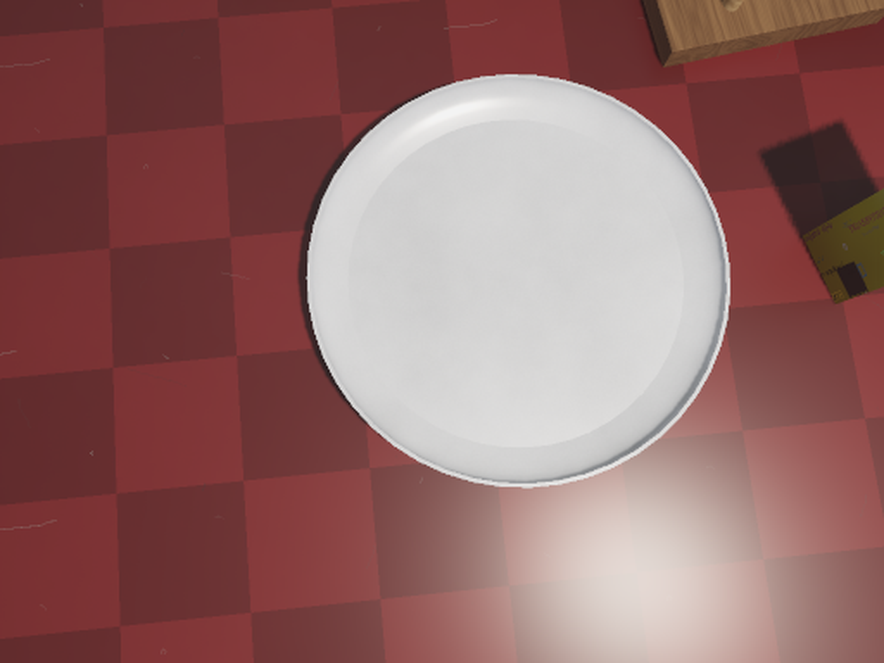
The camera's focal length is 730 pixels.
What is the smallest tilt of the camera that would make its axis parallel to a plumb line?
approx. 9°
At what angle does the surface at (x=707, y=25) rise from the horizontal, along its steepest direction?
approx. 0°
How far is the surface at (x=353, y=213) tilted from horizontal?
approx. 20°
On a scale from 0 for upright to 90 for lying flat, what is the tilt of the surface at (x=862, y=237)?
approx. 0°
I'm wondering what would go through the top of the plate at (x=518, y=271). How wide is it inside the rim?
approx. 17.7 cm
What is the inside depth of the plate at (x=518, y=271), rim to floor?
approx. 1.1 cm
